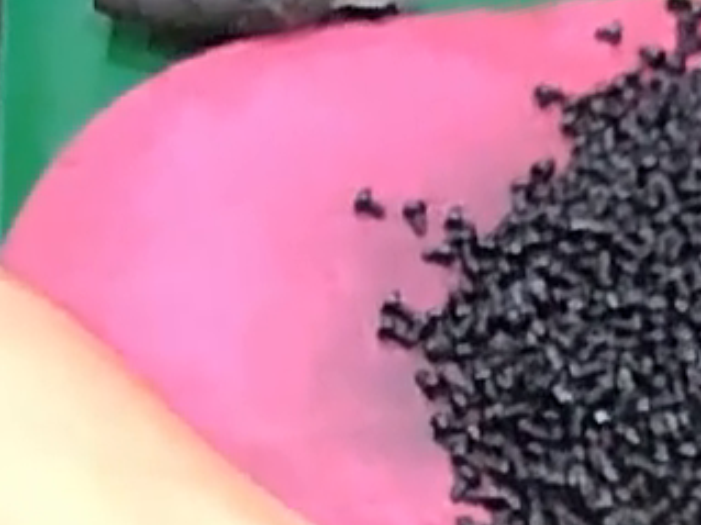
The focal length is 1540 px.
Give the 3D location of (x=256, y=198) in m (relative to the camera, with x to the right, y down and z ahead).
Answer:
(-0.019, -0.013, 0.304)

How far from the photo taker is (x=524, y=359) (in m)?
0.277

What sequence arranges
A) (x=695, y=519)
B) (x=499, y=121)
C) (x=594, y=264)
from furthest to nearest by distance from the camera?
1. (x=499, y=121)
2. (x=594, y=264)
3. (x=695, y=519)

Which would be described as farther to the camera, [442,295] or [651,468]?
[442,295]

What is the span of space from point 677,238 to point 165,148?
10.4 centimetres

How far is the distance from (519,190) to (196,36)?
84 millimetres

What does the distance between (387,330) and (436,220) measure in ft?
0.090

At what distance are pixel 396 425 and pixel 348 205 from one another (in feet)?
0.161

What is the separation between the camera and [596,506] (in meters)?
0.260

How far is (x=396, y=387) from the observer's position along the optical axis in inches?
11.12

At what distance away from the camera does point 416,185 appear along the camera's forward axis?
1.008 feet

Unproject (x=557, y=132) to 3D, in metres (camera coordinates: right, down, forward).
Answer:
(0.043, -0.027, 0.318)

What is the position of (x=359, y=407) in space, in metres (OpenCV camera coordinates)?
(0.002, 0.026, 0.279)

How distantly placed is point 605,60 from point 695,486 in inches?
4.22

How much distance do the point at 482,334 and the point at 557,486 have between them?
0.034m

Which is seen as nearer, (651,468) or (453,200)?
(651,468)

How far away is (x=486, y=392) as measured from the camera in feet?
0.910

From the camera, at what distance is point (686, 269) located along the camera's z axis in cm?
28.0

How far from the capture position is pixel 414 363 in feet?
0.934

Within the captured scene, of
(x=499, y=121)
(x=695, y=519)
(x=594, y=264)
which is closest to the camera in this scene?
(x=695, y=519)

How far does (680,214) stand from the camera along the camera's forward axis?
29.0 centimetres

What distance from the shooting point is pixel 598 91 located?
0.324 meters

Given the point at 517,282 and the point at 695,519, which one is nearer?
the point at 695,519
